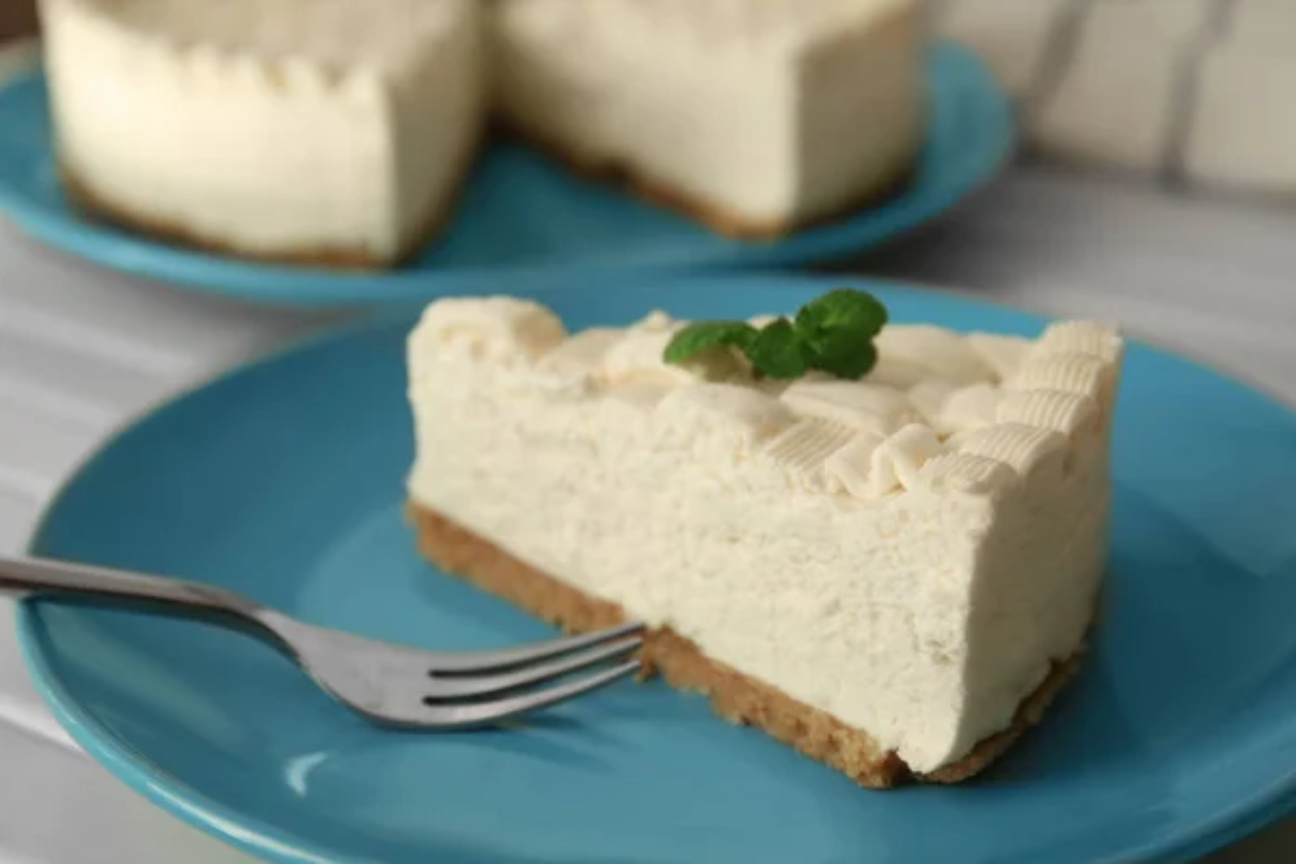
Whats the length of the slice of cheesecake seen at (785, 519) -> 99 mm.
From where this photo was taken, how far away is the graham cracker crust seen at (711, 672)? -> 398 mm.
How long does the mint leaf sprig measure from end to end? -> 33 mm.
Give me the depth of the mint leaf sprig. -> 397 mm.
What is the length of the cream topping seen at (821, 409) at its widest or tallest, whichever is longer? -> 98 mm.
